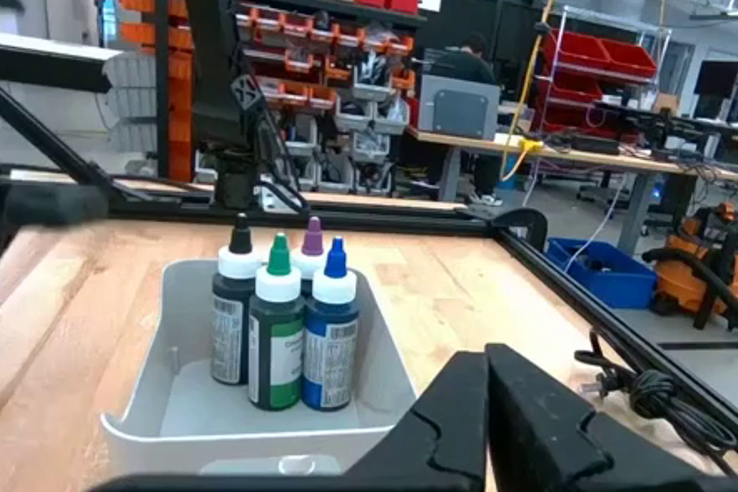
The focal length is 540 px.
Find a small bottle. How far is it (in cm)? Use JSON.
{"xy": [331, 336], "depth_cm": 34.1}
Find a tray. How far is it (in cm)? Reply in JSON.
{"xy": [249, 449], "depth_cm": 22.6}
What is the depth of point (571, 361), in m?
0.497
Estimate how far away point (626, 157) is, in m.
2.753
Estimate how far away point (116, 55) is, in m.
2.291
